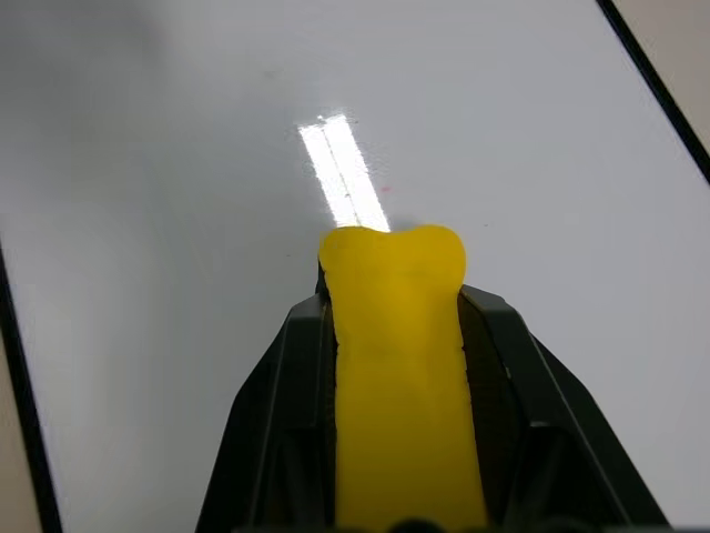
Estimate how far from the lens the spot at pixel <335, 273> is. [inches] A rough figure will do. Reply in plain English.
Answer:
The spot at pixel <335, 273> appears at a camera distance of 3 inches.
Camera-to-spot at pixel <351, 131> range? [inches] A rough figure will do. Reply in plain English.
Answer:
Measured from the camera, the spot at pixel <351, 131> is 5 inches away.
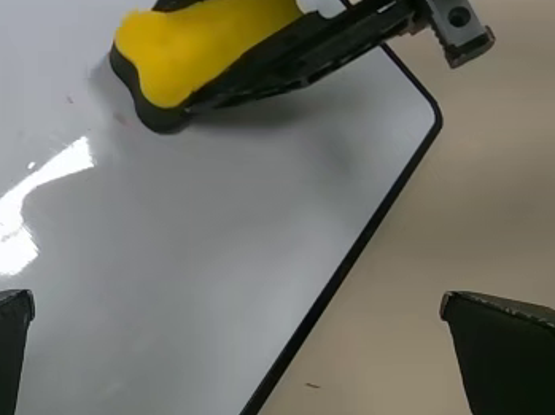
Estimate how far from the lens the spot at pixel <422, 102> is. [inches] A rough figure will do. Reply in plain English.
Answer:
The spot at pixel <422, 102> appears at a camera distance of 12 inches.
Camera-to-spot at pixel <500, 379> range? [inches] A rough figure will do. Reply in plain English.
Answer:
Measured from the camera, the spot at pixel <500, 379> is 4 inches away.
